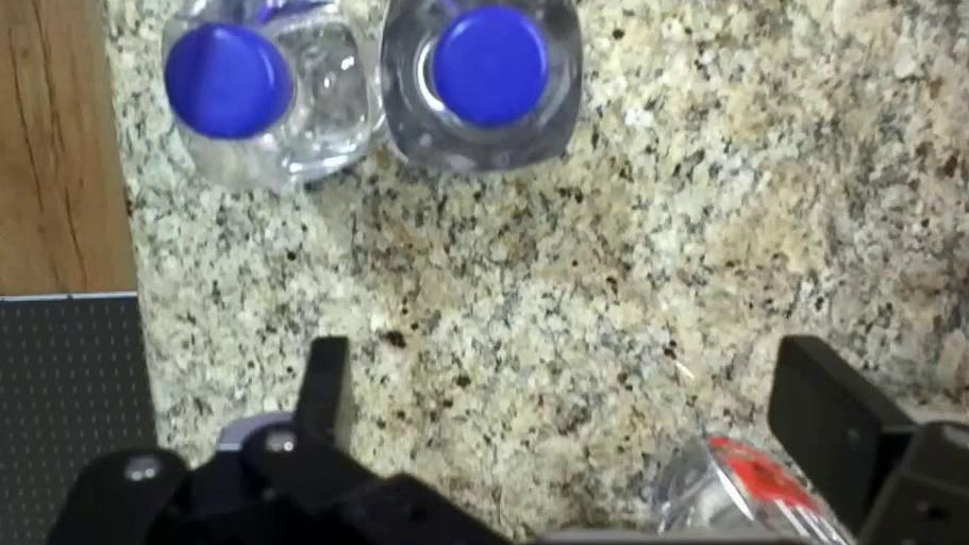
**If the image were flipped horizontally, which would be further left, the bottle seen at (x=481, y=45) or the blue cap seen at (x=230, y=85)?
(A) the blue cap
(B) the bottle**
(B)

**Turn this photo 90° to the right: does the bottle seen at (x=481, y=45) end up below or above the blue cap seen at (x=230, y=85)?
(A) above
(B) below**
(B)

